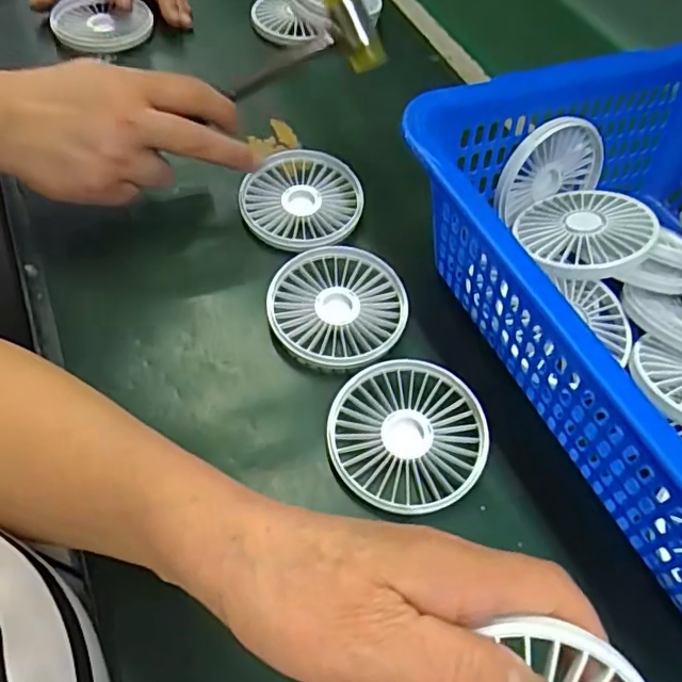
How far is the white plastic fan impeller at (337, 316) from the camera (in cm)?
39.1
